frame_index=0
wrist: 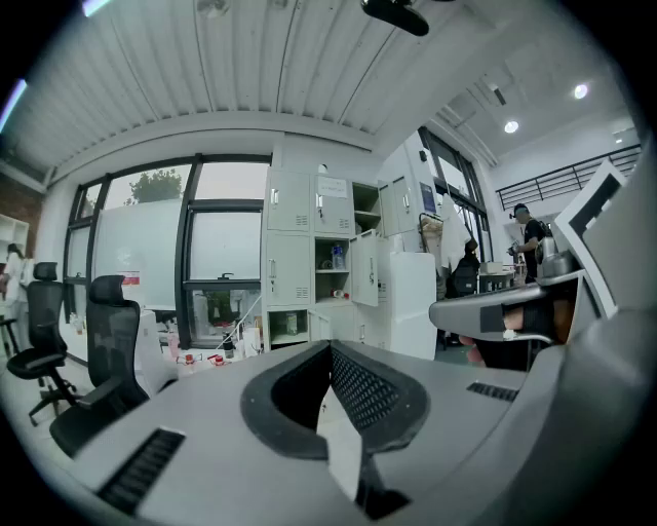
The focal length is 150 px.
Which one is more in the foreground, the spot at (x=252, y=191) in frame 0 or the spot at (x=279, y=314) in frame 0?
The spot at (x=279, y=314) in frame 0

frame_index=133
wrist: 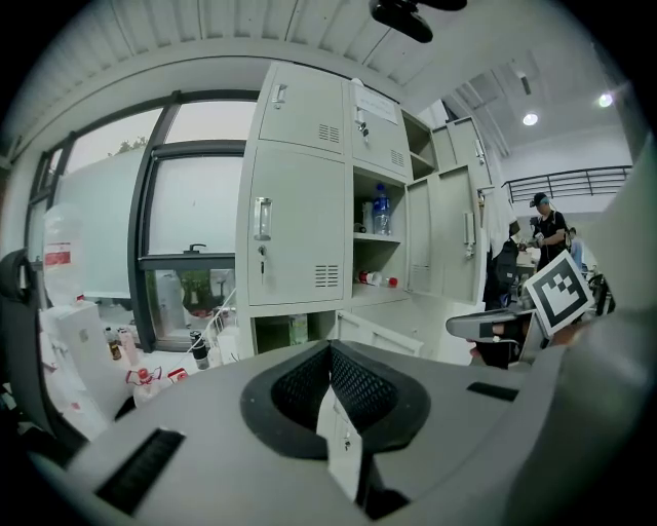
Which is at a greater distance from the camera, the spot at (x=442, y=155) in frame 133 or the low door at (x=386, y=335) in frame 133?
The spot at (x=442, y=155) in frame 133

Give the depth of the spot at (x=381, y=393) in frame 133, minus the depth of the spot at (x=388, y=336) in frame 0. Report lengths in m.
-1.03 meters

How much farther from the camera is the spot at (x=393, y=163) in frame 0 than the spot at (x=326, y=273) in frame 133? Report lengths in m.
1.44 meters

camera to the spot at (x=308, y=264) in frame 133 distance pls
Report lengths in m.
About 0.41 meters

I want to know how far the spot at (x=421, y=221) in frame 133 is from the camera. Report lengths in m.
About 0.50 meters

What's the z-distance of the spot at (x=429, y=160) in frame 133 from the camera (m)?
About 0.70 meters

